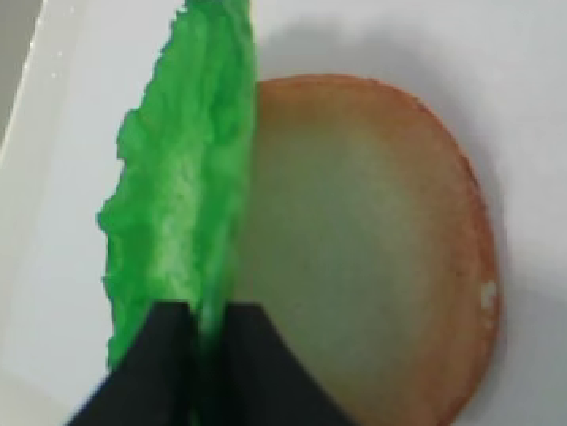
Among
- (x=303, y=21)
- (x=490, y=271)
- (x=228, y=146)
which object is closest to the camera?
(x=228, y=146)

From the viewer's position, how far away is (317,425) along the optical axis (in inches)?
3.29

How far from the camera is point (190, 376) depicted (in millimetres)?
107

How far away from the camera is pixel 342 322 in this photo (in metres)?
0.186

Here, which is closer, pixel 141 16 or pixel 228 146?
pixel 228 146

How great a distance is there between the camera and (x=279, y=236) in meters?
0.191

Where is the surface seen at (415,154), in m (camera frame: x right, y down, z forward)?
(0.030, -0.013, 0.180)

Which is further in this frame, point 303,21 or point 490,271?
point 303,21

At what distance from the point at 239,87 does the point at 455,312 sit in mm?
77

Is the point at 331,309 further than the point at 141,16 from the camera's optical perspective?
No

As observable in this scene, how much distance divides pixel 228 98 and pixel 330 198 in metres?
0.058

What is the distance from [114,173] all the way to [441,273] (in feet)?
0.350

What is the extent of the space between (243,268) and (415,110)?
0.187 ft

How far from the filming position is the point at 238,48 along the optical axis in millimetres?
136

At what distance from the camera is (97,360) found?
0.239m

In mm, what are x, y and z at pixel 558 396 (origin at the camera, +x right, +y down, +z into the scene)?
(63, 42, 187)

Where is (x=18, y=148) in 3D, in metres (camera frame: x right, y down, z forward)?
(-0.088, -0.021, 0.248)

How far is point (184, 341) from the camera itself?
4.16 inches

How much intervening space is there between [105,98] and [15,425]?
11.3 cm

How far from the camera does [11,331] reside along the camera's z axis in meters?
0.252

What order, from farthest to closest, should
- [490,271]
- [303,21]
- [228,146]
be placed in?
[303,21], [490,271], [228,146]

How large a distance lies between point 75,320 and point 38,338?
0.054 feet

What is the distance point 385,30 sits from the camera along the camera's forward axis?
0.658 ft
